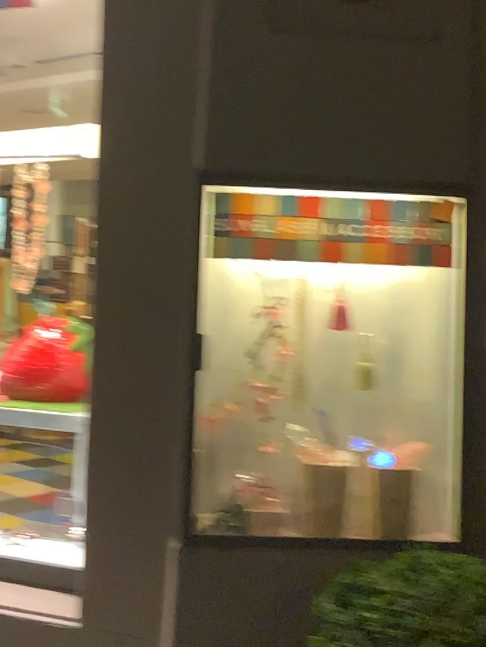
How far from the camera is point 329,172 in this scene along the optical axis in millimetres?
2781

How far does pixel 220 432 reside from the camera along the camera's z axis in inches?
115

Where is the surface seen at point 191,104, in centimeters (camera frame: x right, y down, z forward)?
(-14, -61, 288)

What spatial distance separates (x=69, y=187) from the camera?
391 centimetres

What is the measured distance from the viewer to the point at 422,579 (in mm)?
2504

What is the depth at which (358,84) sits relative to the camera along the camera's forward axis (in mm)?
2786

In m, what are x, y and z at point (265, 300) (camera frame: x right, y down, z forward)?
(0.06, -0.07, 2.89)

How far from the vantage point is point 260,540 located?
9.18 feet

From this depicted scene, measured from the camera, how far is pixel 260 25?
2.76 metres

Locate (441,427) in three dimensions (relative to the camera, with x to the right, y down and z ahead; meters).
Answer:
(0.55, 0.28, 2.96)

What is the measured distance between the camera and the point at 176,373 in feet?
9.55

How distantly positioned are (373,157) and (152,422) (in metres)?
0.96

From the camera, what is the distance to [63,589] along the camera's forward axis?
3.19 metres
